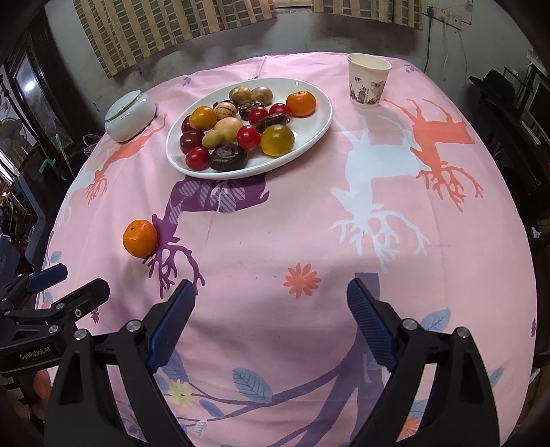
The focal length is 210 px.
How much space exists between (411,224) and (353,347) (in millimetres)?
137

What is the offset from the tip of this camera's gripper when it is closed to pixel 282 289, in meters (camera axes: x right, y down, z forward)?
(0.008, 0.024, 0.060)

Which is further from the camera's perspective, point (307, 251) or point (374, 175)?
point (374, 175)

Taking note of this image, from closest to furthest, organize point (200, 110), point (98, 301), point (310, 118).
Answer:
point (98, 301) < point (200, 110) < point (310, 118)

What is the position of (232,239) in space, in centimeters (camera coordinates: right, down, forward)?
(-4.3, 1.6, 22.2)

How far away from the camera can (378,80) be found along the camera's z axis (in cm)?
23.2

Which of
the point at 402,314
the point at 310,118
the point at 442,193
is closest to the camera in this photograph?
the point at 402,314

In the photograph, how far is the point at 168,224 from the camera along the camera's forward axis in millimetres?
246

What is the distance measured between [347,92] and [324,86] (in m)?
0.046

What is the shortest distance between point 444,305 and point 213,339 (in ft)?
0.751

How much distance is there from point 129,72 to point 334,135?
1245mm

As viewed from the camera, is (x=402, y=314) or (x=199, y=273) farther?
(x=199, y=273)

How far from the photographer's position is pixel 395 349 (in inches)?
2.42

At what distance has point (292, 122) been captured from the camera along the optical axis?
11.40 inches

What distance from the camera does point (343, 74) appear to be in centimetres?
34.5

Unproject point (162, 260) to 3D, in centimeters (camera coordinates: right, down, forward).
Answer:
(-13.1, 4.2, 22.5)

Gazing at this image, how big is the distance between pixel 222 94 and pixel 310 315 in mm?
388

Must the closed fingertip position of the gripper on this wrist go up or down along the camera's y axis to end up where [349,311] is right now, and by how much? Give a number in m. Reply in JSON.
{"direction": "down", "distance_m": 0.041}

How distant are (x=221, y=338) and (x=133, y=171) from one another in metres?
0.320

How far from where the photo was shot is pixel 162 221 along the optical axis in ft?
0.819

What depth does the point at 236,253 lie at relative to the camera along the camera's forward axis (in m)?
0.214

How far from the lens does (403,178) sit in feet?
0.703

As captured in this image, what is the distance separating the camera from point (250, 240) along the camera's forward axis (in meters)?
0.219

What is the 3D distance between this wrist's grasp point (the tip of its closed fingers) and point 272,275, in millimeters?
70

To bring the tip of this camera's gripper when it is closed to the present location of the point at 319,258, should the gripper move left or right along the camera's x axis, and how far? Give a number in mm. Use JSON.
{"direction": "right", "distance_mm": 44}

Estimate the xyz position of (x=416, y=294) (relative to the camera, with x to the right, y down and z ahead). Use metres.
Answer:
(0.137, 0.066, 0.159)

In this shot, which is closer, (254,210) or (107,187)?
(254,210)
